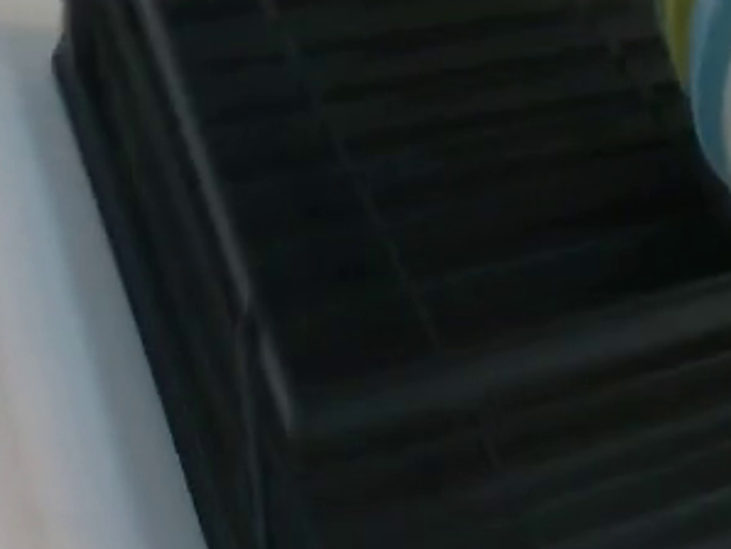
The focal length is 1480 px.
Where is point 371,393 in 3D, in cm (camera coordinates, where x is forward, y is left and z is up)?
(34.1, -0.1, -2.7)

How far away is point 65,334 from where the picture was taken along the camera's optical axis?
517 mm

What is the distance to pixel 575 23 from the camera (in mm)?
605

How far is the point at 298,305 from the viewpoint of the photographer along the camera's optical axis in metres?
0.492

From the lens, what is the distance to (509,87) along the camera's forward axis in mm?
576

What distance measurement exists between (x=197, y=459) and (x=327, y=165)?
0.441 ft

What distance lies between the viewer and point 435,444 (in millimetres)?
452

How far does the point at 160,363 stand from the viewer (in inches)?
19.11

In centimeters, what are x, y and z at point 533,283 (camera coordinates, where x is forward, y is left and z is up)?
(50.3, -5.7, -0.3)

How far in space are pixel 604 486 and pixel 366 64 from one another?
0.214m

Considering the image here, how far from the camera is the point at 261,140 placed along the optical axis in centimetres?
54.8

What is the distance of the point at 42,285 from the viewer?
533 mm

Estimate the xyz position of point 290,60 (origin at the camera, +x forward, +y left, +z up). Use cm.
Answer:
(58.1, 2.9, 8.4)

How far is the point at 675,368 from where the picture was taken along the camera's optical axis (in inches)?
18.63

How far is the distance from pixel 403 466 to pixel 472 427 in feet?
0.087

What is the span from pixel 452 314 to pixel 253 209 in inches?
3.24

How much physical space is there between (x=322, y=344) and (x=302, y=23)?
0.575 ft

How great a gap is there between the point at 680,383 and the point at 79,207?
232 millimetres
